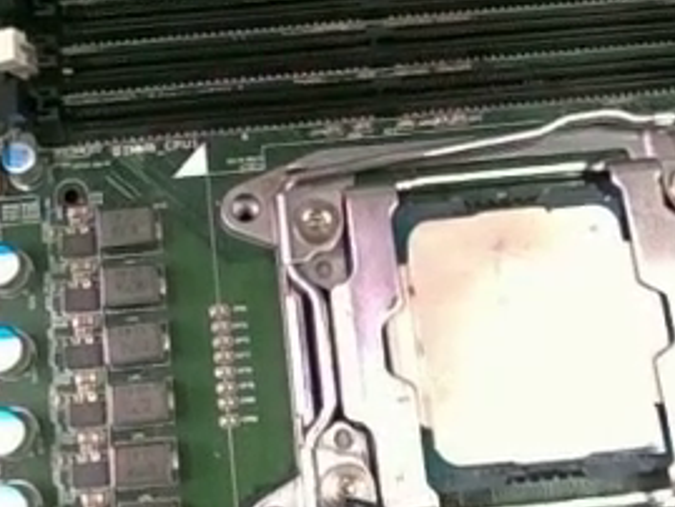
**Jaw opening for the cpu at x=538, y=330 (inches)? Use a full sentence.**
To grasp the cpu at x=538, y=330, the gripper must open about 1.9in.

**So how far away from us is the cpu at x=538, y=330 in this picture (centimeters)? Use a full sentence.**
The range from the camera to the cpu at x=538, y=330 is 17.4cm.

